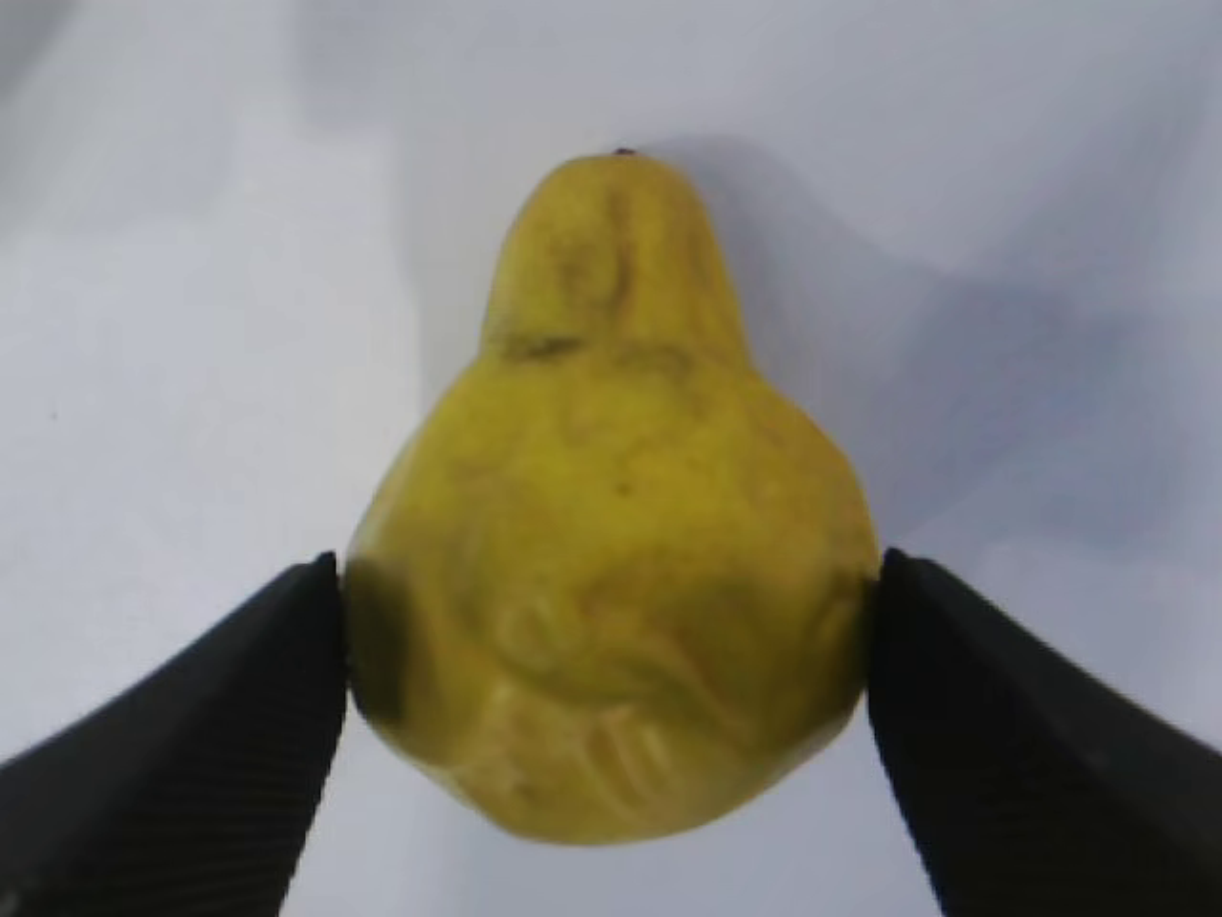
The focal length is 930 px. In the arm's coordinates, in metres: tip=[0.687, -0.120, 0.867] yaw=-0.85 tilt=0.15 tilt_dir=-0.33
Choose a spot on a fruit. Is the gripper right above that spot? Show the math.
Fruit: at (611, 556)
Where the gripper would land: (606, 620)
Gap right in the image ≈ -0.002 m
Gap up in the image ≈ 0.019 m
Image right, in the arm's axes = (cos(yaw), sin(yaw)) = (cos(-0.85), sin(-0.85)) = (0.660, -0.751)
Image up, in the arm's axes = (-sin(yaw), cos(yaw)) = (0.751, 0.660)
Move = gap right × image right + gap up × image up = -0.002 × (0.660, -0.751) + 0.019 × (0.751, 0.660) = (0.013, 0.014) m
New position = tip + move = (0.687, -0.120) + (0.013, 0.014) = (0.700, -0.106) m
Length of the move = √(0.013² + 0.014²) = 0.019 m
Lined up (within 0.02 m)? 0.019 < 0.02, so yes
